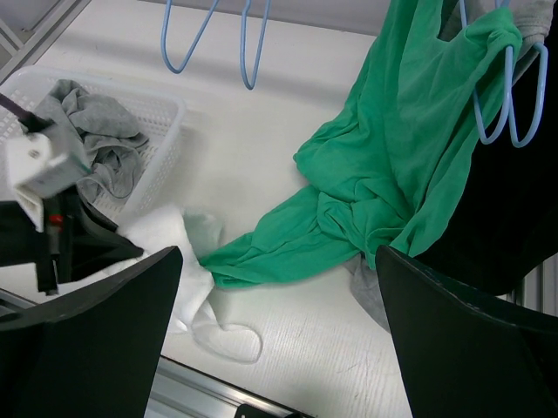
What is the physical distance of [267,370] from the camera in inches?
17.66

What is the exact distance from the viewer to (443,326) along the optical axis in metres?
0.089

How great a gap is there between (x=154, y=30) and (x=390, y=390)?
0.852 m

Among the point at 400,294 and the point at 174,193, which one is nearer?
the point at 400,294

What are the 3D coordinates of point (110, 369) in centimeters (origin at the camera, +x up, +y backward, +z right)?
(-4.2, -9.0, -4.5)

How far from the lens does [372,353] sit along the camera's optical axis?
0.448 meters

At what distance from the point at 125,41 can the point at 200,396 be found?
756 mm

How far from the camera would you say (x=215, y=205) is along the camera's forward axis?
56.4cm

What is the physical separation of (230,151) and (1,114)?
0.396 metres

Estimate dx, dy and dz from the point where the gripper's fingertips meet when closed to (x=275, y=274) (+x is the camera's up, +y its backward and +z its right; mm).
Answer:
(-70, -335, -6)

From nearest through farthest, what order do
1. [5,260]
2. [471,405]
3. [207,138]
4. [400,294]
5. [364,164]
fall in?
[471,405]
[400,294]
[5,260]
[364,164]
[207,138]

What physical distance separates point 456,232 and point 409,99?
0.190 meters

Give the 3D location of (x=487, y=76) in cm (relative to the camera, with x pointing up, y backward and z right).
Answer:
(8.8, -21.5, 13.3)

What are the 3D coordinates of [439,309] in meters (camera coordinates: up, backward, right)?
(-0.026, -0.091, 0.043)

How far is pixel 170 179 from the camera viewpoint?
0.593 metres

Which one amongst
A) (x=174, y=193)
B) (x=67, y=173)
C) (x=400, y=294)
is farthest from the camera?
(x=174, y=193)

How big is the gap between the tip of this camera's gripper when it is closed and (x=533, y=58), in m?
0.202

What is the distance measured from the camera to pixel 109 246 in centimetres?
33.8

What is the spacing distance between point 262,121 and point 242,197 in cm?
16.3

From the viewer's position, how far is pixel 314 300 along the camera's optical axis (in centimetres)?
48.4

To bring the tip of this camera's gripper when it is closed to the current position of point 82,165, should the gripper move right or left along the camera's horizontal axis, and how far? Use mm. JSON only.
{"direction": "left", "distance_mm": 147}

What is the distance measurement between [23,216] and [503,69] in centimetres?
36.0

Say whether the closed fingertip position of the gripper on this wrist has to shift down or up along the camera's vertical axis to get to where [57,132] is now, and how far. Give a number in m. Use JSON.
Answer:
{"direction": "up", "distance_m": 0.076}

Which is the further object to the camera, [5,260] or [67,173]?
[5,260]

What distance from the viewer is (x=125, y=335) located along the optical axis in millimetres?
98

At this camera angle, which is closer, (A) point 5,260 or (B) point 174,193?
(A) point 5,260

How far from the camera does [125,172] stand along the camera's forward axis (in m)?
0.577
